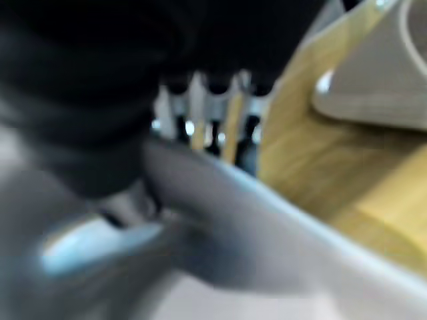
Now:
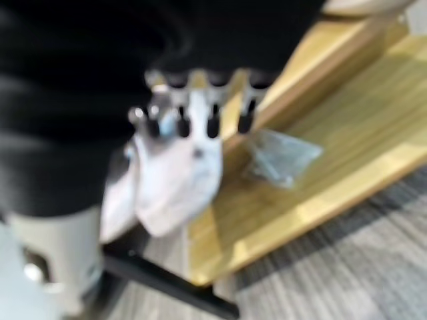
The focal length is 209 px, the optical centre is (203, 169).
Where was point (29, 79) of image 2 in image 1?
on the gripper
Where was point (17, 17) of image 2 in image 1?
on the gripper
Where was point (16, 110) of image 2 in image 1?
on the gripper
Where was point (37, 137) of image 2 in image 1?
on the gripper
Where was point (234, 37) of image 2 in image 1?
on the gripper
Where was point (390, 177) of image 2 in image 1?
out of view
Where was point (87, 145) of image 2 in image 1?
on the gripper
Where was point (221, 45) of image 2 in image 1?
on the gripper
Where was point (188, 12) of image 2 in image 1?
on the gripper
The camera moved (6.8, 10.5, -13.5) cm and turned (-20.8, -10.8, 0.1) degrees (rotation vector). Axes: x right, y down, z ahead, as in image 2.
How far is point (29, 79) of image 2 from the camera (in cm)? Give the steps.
In image 1: it moves with the camera, so can't triangulate
Estimated depth: about 4.9 cm
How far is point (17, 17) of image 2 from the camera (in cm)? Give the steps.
In image 1: it moves with the camera, so can't triangulate
Estimated depth: about 4.4 cm
